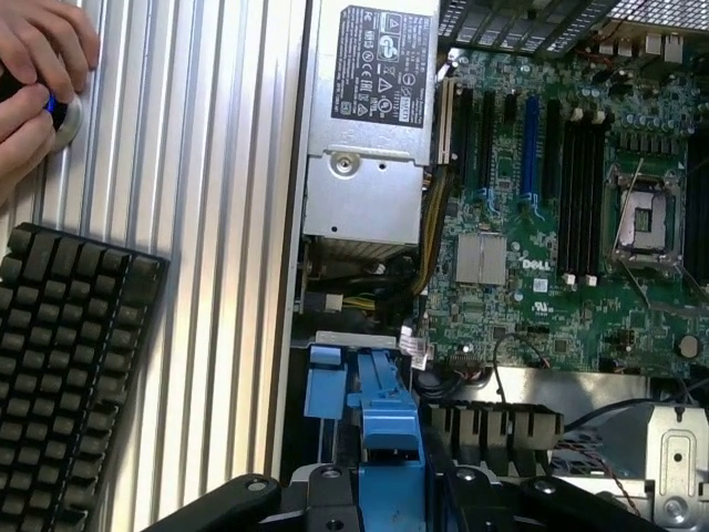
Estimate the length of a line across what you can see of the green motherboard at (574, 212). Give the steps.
Actual size ≈ 28.3 cm
Edge pixels: (561, 368), (588, 61)
Size in pixels = sqrt((588 - 561)^2 + (368 - 61)^2) = 308 px
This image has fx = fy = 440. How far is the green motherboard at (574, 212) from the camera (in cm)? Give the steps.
Distance = focal length * actual size / size in pixels = 440 * 28.3 / 308 = 40.4 cm
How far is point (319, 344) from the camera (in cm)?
23.7
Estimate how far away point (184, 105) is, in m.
0.393
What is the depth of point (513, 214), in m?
0.388
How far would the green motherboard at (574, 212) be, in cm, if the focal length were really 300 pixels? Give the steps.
Distance = focal length * actual size / size in pixels = 300 * 28.3 / 308 = 27.6 cm
